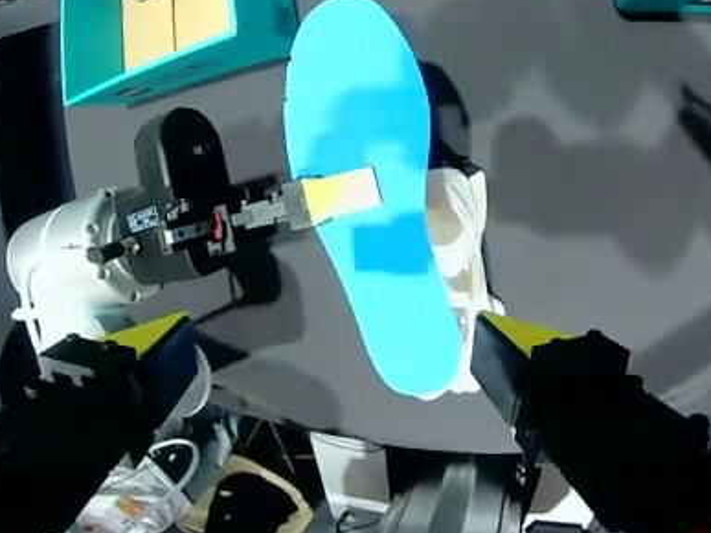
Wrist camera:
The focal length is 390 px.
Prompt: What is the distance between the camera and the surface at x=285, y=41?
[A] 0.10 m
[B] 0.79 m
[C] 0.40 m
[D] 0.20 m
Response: [C]

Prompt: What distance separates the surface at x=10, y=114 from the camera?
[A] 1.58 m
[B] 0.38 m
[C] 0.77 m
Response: [A]

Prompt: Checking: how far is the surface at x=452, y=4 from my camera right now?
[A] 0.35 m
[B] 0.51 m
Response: [A]

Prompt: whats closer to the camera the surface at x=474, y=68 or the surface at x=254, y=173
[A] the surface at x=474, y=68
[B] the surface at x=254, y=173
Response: [A]

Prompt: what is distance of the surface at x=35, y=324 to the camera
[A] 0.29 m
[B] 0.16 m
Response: [A]

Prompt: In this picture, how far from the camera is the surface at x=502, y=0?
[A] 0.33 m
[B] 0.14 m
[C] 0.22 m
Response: [A]

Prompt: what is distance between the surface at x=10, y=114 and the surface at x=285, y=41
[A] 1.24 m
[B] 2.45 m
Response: [B]

